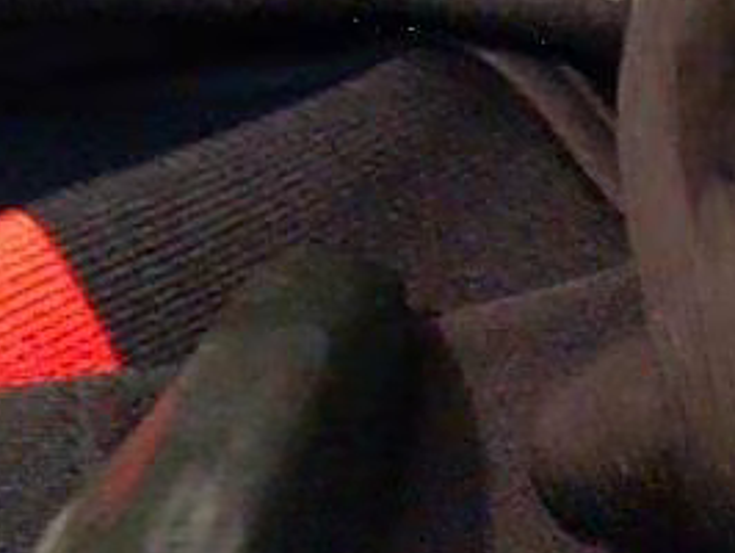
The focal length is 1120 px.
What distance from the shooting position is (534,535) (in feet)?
0.286

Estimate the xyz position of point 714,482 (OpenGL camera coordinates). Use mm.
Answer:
(23, -14, -72)

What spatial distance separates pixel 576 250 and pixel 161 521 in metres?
0.062

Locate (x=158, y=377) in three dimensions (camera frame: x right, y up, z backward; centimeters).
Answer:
(-1.6, -0.8, -9.0)

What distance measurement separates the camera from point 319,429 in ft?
0.227

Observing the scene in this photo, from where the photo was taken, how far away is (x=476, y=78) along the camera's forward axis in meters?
0.115

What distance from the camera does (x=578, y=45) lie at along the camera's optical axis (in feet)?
0.368

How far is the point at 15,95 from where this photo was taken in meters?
0.114

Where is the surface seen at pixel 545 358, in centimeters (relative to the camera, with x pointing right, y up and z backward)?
(1.5, -0.7, -9.2)

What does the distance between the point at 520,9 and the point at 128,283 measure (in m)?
0.047

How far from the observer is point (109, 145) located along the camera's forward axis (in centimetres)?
11.6

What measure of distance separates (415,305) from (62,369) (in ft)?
0.106

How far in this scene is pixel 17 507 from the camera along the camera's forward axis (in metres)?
0.086

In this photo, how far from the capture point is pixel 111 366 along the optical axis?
0.098m

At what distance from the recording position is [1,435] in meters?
0.088
